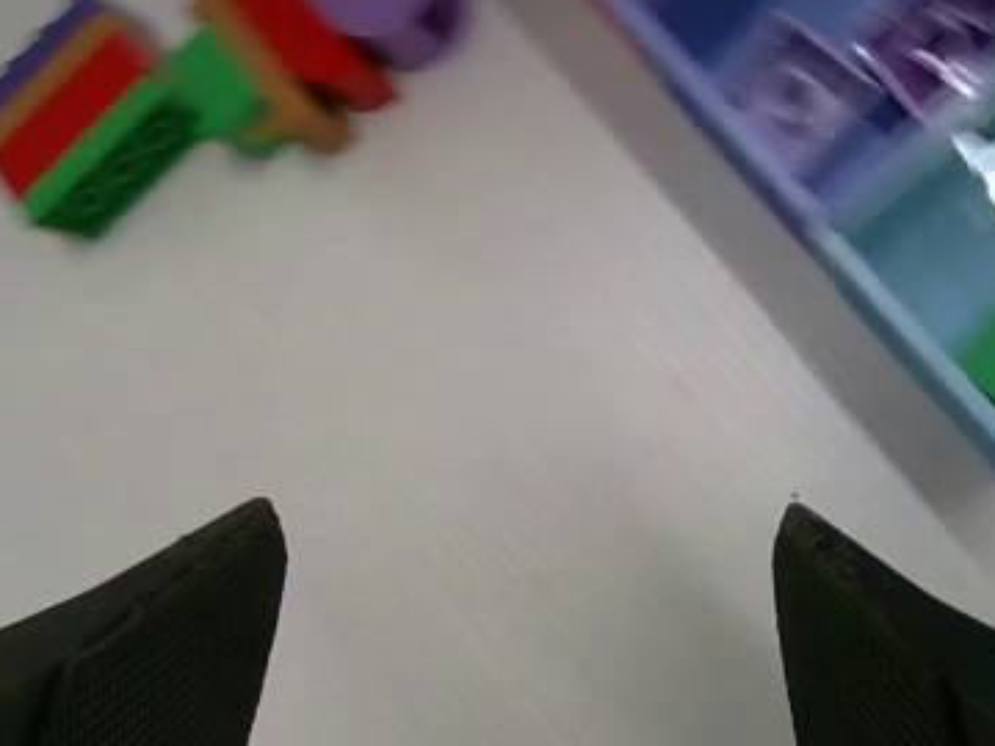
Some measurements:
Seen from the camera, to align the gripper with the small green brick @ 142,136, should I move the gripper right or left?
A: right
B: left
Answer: B
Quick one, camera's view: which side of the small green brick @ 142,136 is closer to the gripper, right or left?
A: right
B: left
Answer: A
